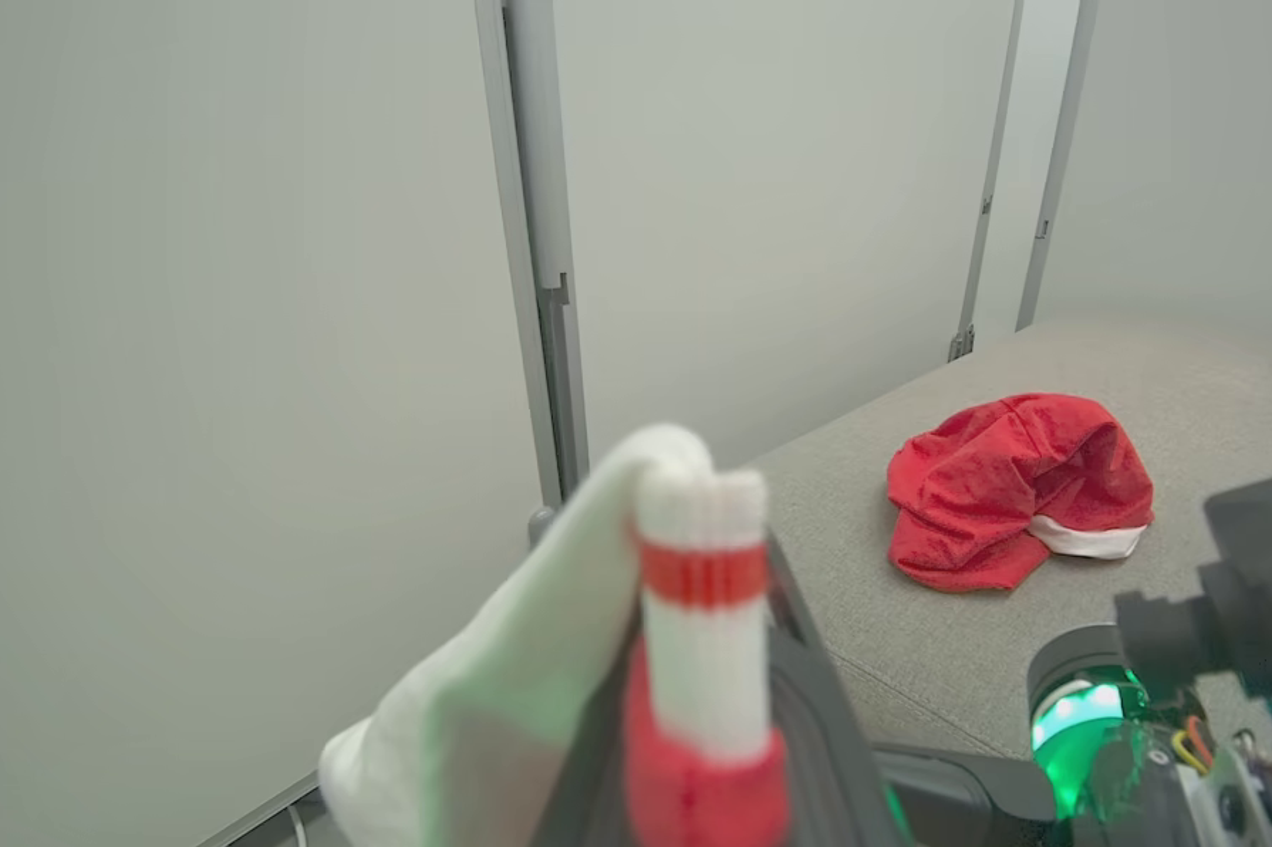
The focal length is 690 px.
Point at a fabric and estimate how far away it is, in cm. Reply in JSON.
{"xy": [1022, 473], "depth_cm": 45.4}
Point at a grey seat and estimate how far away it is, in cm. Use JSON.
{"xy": [1237, 409], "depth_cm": 72.1}
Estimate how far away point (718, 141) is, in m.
0.803
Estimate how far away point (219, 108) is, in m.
0.456
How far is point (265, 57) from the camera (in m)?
0.466
